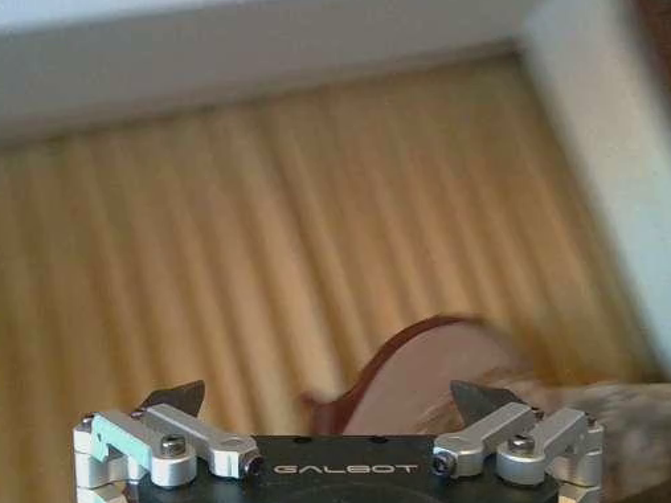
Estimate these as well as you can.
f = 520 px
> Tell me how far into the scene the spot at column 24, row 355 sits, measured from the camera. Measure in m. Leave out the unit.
1.445
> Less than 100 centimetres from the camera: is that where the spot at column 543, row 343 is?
no
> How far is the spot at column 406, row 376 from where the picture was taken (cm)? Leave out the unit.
133.1
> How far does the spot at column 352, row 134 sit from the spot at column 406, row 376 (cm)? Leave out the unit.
94.4
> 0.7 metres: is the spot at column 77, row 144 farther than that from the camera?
yes
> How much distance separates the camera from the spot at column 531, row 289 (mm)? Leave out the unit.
1895
